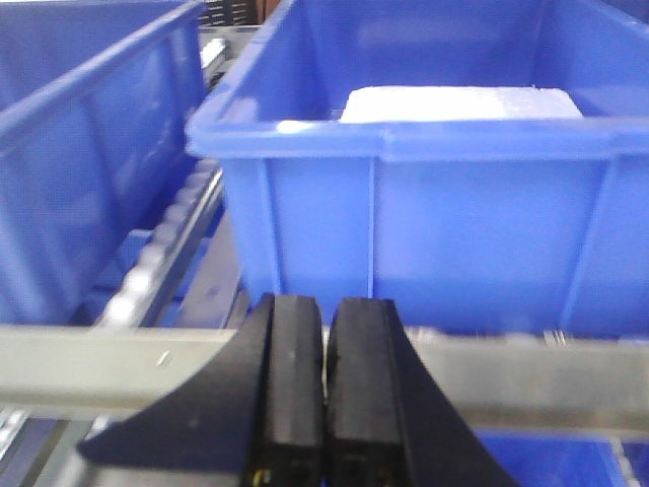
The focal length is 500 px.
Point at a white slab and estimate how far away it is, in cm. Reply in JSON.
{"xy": [456, 102], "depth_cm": 54.9}
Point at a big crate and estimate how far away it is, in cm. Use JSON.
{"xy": [406, 222], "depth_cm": 32.7}
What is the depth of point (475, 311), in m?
0.38
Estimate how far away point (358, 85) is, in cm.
72.7
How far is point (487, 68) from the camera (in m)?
0.69
